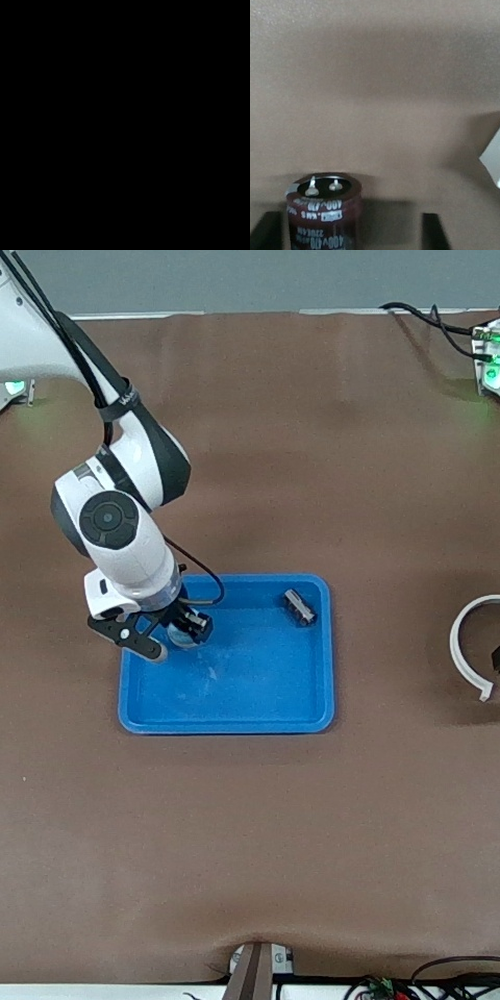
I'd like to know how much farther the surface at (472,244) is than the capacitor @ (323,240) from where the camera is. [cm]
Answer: 3.4 centimetres.
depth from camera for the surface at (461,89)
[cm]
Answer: 15.3 centimetres.
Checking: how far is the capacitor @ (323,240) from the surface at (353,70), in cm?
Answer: 6.8 centimetres.
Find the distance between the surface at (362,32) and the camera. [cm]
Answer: 14.6 centimetres.
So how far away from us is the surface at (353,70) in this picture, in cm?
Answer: 15.0 centimetres.
